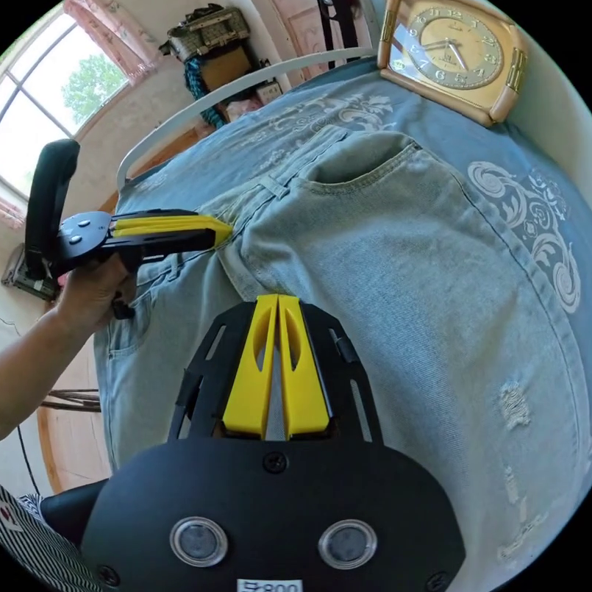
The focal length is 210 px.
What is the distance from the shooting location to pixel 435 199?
18.4 centimetres

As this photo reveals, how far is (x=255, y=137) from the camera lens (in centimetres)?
35.8

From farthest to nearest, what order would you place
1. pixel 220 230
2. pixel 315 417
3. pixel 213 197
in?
pixel 213 197 → pixel 220 230 → pixel 315 417

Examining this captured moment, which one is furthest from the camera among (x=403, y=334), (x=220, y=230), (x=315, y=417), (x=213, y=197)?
(x=213, y=197)

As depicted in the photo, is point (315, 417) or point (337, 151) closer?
point (315, 417)

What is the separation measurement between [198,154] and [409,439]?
62.5cm

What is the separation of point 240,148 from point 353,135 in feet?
0.83

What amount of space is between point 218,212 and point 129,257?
0.15m

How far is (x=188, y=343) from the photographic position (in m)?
0.21

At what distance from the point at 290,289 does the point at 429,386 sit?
14.4 cm

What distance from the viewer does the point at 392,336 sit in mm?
157

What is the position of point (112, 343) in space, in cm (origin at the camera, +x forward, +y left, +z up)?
(23.7, 28.6, -7.2)

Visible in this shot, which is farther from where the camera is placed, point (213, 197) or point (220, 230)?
point (213, 197)

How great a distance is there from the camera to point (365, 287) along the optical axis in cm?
17.7

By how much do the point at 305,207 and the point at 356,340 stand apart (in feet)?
0.46

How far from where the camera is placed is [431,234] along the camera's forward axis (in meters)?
0.18

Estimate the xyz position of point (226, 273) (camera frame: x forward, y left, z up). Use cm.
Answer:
(22.0, 7.7, 2.6)

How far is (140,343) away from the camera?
0.728 ft

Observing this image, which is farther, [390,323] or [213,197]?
[213,197]

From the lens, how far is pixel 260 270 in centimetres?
20.5

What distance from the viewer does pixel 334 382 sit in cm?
7.2

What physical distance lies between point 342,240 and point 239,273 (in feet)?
0.37

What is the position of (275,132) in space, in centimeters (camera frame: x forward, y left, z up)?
(34.6, 3.5, 33.5)
